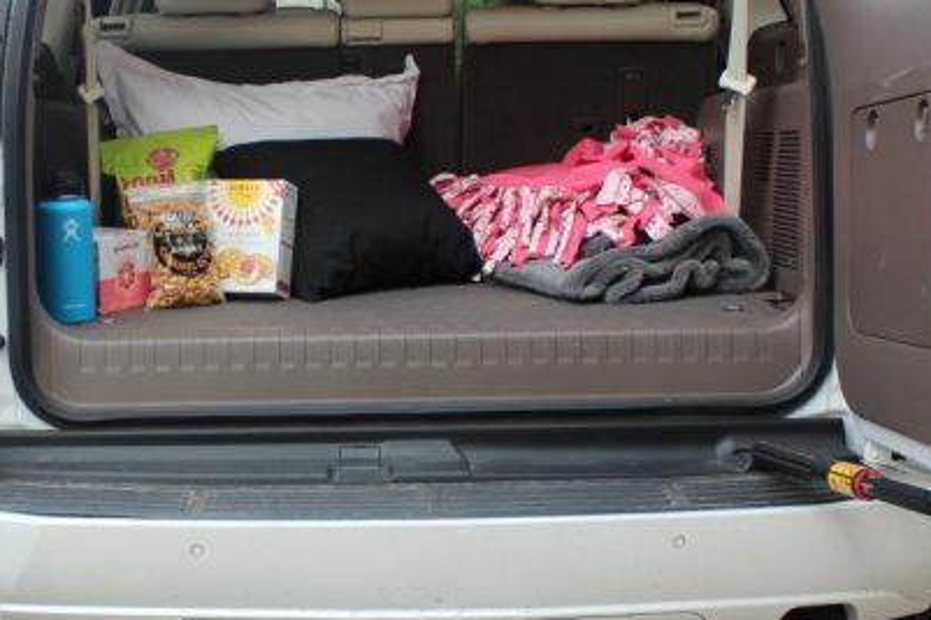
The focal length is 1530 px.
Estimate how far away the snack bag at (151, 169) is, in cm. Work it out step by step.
Opposite edges: (99, 151), (216, 151)
Real size ≈ 29.6 cm
Size in pixels = 216 - 99 = 117 px
Depth = focal length · real size / size in pixels = 1530 · 29.6 / 117 = 387.1 cm
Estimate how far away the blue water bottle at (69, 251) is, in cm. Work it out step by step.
Opposite edges: (63, 192), (68, 325)
Real size ≈ 26.5 cm
Size in pixels = √((68 - 63)² + (325 - 192)²) = 133 px
Depth = focal length · real size / size in pixels = 1530 · 26.5 / 133 = 304.8 cm
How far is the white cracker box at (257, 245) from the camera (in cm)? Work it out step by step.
Opposite edges: (252, 179), (252, 297)
Real size ≈ 27.2 cm
Size in pixels = 297 - 179 = 118 px
Depth = focal length · real size / size in pixels = 1530 · 27.2 / 118 = 352.7 cm
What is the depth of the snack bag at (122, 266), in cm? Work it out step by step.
Opposite edges: (118, 227), (121, 313)
Real size ≈ 18.5 cm
Size in pixels = √((121 - 118)² + (313 - 227)²) = 86 px
Depth = focal length · real size / size in pixels = 1530 · 18.5 / 86 = 329.1 cm
